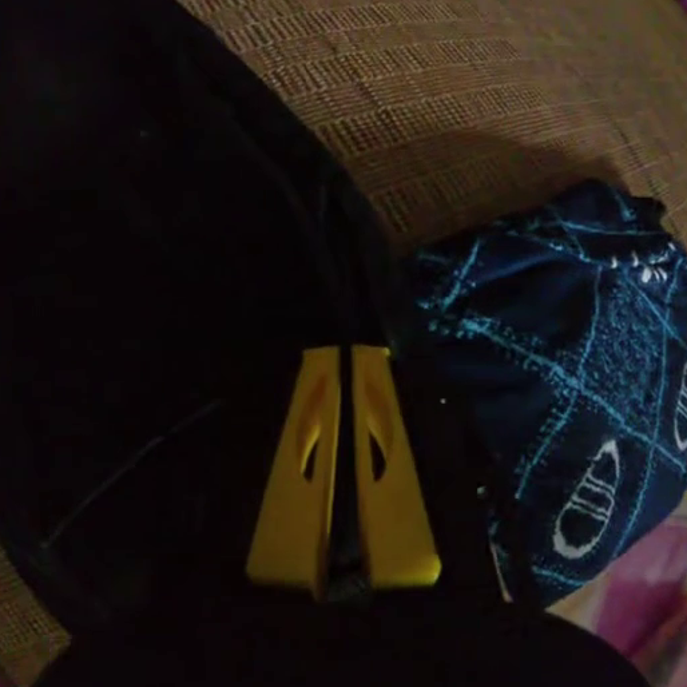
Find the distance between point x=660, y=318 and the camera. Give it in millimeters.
It's 333 mm away.
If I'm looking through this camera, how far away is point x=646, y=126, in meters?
Estimated at 0.478 m.
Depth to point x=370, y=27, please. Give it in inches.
It's 14.9 in away.
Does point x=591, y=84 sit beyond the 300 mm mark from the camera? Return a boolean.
True
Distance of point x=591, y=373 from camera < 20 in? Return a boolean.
True
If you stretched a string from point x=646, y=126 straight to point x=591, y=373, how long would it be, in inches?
Roughly 22.2 in in a straight line.
